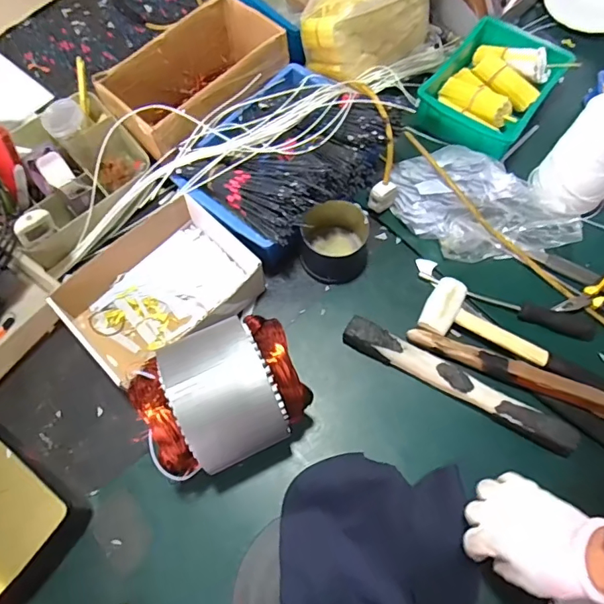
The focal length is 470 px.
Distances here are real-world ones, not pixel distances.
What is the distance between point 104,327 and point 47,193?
221 millimetres

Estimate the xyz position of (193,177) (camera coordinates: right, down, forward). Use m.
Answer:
(-0.159, -0.182, 0.694)

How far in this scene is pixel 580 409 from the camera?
24.74 inches

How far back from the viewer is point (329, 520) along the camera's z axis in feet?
1.90

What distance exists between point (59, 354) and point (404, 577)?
0.54 metres

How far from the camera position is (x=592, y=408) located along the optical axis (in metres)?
0.62

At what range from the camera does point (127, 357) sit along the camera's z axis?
68.2 centimetres

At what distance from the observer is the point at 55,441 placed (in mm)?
637

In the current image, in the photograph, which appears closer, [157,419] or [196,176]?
[157,419]

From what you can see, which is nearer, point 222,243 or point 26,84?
point 222,243

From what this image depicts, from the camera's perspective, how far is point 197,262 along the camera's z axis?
0.74 m

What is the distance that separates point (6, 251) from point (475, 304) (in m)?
0.68

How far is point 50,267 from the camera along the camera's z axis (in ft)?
2.33

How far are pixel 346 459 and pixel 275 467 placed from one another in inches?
3.75

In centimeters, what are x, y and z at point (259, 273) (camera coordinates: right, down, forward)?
(-5.9, -3.9, 66.4)

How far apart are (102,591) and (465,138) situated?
33.05 inches

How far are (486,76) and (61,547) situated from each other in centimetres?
97.6

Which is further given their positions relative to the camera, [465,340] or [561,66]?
[561,66]

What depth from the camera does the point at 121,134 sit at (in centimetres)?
76.9

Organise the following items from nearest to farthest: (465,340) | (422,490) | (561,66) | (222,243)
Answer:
(422,490) < (465,340) < (222,243) < (561,66)

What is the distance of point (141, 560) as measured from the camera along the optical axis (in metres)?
0.58

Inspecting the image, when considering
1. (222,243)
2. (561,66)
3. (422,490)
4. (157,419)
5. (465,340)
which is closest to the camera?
(157,419)

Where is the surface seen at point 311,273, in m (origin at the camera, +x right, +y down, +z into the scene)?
(0.015, -0.044, 0.726)
